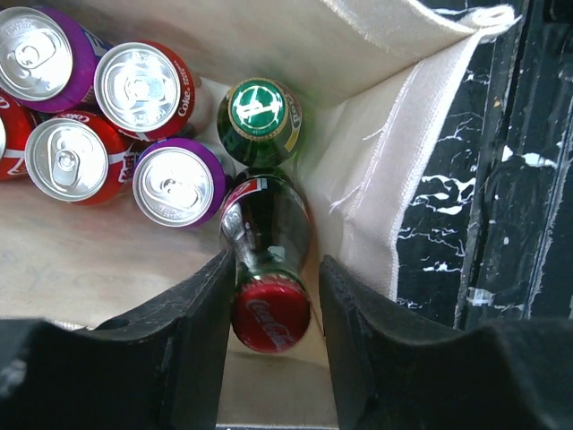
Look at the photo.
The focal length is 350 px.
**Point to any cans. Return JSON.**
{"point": [177, 184]}

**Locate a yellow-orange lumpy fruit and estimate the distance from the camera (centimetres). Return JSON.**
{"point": null, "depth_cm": null}

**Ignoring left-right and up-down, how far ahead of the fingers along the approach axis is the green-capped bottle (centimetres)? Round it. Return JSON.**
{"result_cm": 6}

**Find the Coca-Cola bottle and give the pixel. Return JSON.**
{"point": [268, 224]}

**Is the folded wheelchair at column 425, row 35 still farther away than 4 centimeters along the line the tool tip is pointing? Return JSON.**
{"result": null}

